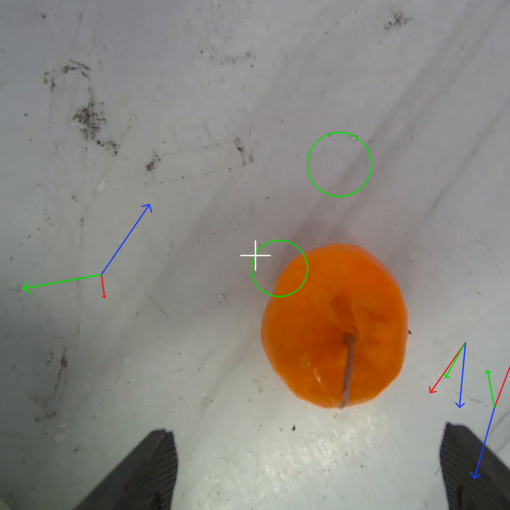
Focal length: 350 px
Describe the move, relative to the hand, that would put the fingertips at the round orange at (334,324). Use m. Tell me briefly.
0.012 meters right, 0.005 meters up and 0.041 meters forward, gripper frame.
